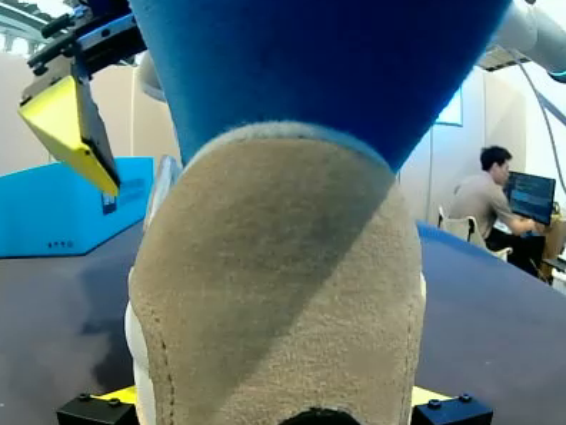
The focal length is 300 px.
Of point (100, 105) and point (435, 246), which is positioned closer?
point (435, 246)

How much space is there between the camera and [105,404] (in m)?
0.057

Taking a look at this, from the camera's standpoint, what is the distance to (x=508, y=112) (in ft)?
6.790

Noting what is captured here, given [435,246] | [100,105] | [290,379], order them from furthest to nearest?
[100,105] > [435,246] > [290,379]

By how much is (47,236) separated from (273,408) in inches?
18.55

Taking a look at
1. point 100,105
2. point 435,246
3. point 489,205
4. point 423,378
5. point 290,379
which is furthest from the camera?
point 100,105

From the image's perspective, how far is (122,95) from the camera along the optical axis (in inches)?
94.55

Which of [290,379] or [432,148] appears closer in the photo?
[290,379]

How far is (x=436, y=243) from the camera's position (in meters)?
0.464

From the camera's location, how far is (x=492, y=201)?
5.459 feet

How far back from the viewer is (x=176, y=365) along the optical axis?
0.045 metres

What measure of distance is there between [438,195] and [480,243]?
0.553m

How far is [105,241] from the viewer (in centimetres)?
43.8

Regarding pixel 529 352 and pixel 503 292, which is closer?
pixel 529 352

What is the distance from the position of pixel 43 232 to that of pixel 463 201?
2120 millimetres

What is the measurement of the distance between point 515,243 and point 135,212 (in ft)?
7.373

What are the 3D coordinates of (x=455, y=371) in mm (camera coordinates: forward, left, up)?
(151, -112, -96)

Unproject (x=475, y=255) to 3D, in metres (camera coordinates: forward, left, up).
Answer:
(0.403, -0.302, -0.054)

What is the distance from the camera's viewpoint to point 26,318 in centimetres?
18.7

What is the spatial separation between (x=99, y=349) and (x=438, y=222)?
2.368 metres

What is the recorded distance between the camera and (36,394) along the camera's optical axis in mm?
108

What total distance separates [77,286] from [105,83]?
8.915ft

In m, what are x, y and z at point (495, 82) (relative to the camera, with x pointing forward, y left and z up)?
(2.028, -1.857, 1.262)
